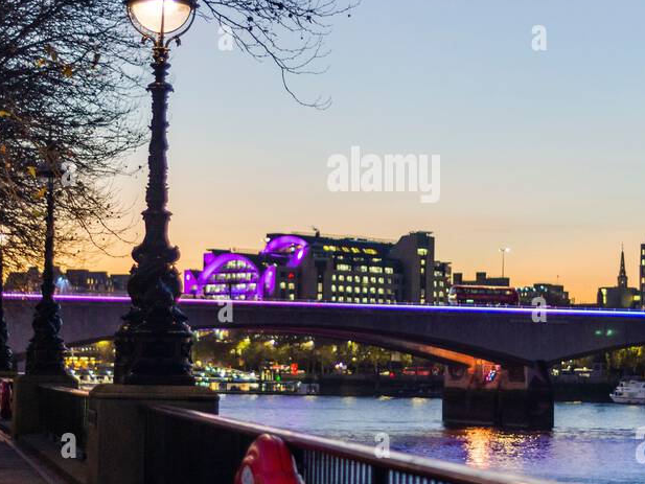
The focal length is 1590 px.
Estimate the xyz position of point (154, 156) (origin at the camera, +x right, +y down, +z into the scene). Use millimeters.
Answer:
(-1670, -852, 15864)

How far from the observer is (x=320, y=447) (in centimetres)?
920

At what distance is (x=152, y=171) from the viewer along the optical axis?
1593 cm

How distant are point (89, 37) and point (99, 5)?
1.63 feet

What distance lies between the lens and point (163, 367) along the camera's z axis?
15736 millimetres

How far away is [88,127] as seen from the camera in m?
27.9

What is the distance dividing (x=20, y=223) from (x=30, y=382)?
9.40 m

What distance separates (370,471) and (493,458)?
205 feet

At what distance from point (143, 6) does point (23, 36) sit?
5.92 meters

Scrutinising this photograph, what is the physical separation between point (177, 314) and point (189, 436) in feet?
9.96

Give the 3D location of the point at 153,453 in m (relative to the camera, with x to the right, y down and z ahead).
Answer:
(-1.62, 2.02, 15.32)

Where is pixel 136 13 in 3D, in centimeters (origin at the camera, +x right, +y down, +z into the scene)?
(-175, -216, 1505)

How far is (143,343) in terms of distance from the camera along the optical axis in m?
15.8

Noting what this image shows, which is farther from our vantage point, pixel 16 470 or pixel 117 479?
pixel 16 470

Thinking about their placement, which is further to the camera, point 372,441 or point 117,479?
point 372,441

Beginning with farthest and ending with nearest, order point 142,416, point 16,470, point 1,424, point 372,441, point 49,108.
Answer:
point 372,441
point 1,424
point 49,108
point 16,470
point 142,416

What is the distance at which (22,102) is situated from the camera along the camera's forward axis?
22.3 metres

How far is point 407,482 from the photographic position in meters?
7.75

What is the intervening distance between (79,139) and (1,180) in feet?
21.0

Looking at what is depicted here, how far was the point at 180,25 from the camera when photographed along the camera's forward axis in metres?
15.1

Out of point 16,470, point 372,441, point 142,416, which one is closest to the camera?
point 142,416

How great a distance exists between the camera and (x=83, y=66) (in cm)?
2397
